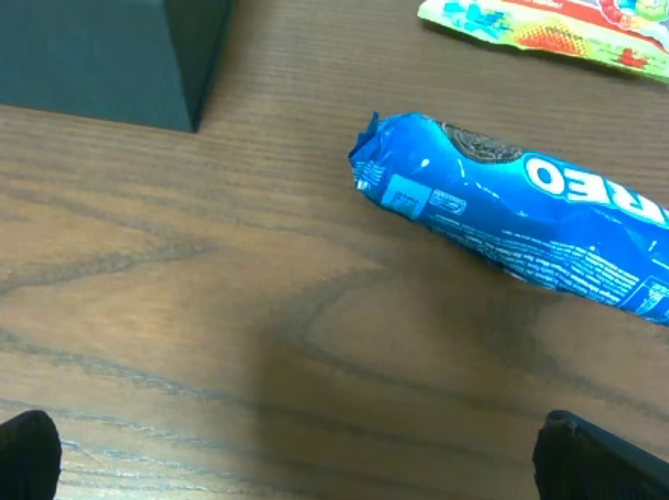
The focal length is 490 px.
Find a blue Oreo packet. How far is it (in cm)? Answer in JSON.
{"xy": [566, 228], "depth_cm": 19.1}
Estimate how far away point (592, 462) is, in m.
0.079
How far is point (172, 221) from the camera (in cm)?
22.5
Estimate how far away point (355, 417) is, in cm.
19.7
